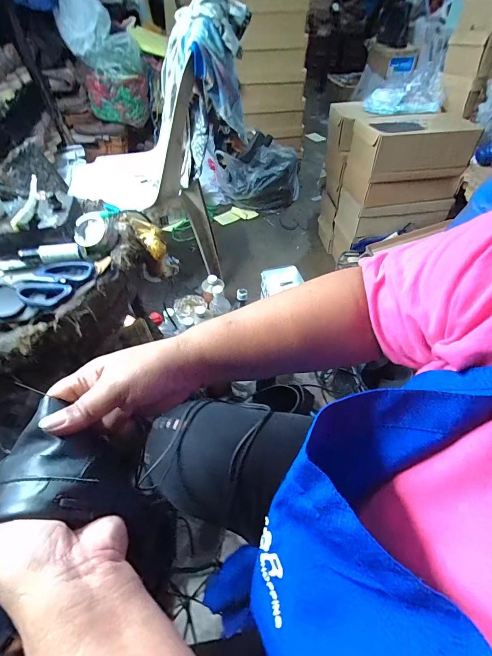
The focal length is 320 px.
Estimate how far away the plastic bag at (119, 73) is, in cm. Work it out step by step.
Opposite edges: (125, 30), (137, 128)
Physical size ≈ 42.3 cm
Size in the image = √((137 − 125)² + (128 − 30)²) = 99 px
Distance from the camera = focal length × physical size ÷ size in the image = 320 × 42.3 ÷ 99 = 136.7 cm
